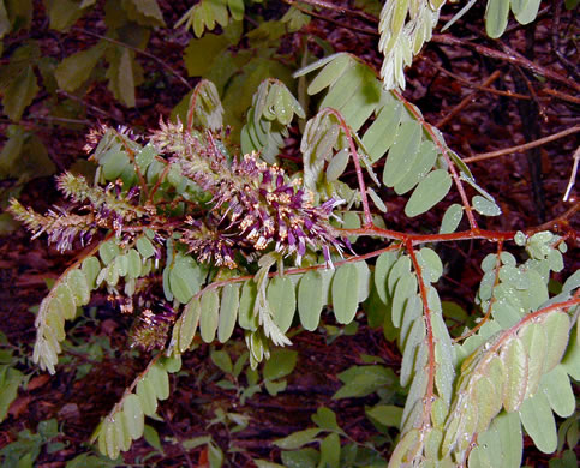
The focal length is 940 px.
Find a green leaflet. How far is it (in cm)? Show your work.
Position in the image: (514, 373)
Edges: (513, 411), (515, 337)
Span in pixels = √((515 − 513)² + (411 − 337)²) = 74 px
Actual span ≈ 2.2 cm
Depth = focal length × actual span / span in pixels = 940 × 2.2 / 74 = 27.9 cm
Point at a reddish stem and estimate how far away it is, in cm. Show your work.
Position in the image: (444, 155)
Edges: (395, 90), (477, 228)
Span in pixels = √((477 − 395)² + (228 − 90)²) = 161 px
Actual span ≈ 6.2 cm
Depth = focal length × actual span / span in pixels = 940 × 6.2 / 161 = 36.2 cm
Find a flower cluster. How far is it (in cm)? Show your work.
Position in the image: (246, 202)
Edges: (153, 139), (328, 255)
Span in pixels = √((328 − 153)² + (255 − 139)²) = 210 px
Actual span ≈ 6.9 cm
Depth = focal length × actual span / span in pixels = 940 × 6.9 / 210 = 30.9 cm
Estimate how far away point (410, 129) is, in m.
0.360
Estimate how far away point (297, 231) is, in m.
0.311
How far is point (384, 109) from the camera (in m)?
0.366
